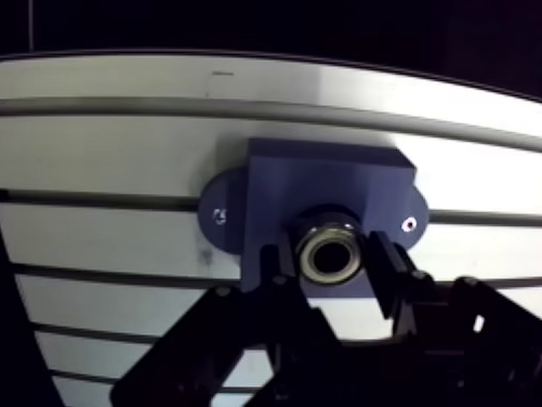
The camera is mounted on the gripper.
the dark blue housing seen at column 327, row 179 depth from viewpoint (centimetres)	18
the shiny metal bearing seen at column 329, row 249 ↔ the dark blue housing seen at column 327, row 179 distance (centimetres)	3
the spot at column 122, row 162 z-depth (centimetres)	19
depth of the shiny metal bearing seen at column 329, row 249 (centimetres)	18
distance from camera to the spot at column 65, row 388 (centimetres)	27
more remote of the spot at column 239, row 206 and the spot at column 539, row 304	spot at column 539, row 304
